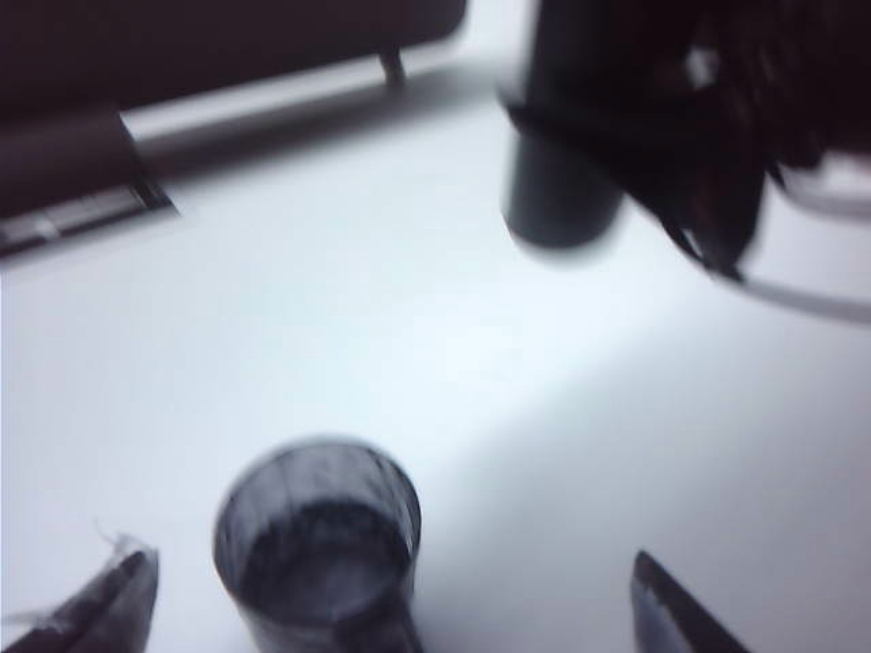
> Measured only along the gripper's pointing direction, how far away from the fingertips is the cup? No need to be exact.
15 cm
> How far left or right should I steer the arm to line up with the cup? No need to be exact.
6 cm to the left
